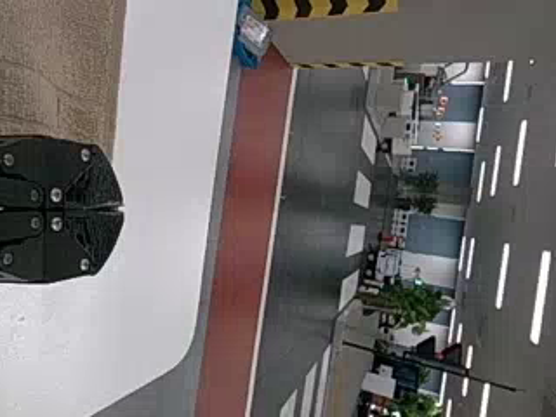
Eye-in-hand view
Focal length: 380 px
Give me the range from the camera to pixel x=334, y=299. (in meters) 5.948
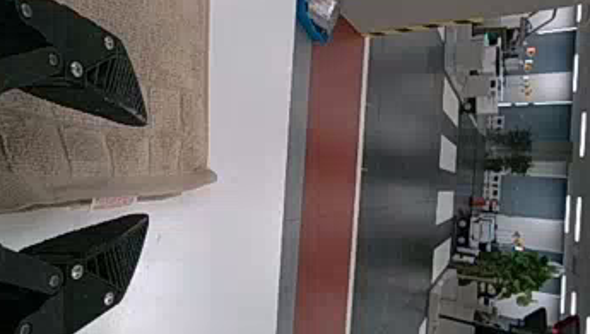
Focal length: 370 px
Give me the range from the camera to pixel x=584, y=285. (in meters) 9.171
